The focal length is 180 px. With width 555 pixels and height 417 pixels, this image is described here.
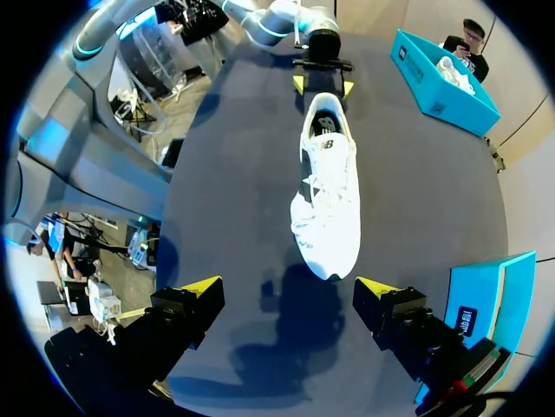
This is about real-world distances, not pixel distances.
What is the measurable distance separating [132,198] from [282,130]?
0.604 meters

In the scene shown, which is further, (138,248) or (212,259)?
(138,248)

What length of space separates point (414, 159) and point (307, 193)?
27.6 cm

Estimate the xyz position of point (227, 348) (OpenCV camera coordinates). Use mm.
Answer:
(-121, 265, 272)

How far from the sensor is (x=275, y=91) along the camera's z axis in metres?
0.405

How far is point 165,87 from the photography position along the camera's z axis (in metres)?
1.552

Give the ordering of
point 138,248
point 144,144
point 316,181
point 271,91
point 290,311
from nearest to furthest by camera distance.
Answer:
point 316,181 < point 290,311 < point 271,91 < point 138,248 < point 144,144

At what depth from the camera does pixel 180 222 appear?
0.342 meters

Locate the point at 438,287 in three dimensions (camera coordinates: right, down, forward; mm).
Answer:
(303, 149, 256)

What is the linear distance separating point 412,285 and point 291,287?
22.9 cm

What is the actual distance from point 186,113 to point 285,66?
1620 mm

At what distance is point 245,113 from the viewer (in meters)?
0.394

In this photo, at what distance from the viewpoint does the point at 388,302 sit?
63 millimetres

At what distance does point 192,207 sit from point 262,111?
27.4 cm

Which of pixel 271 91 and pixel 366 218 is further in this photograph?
pixel 271 91

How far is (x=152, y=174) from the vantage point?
559mm

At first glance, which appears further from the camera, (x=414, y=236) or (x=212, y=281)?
(x=414, y=236)

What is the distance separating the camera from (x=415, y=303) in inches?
2.42

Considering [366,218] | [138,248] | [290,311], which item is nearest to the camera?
[290,311]

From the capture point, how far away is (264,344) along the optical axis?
270 millimetres

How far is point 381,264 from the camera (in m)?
0.285

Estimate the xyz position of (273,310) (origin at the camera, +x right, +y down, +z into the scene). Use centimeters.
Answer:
(-2.7, 16.8, 28.6)

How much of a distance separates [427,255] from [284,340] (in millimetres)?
314
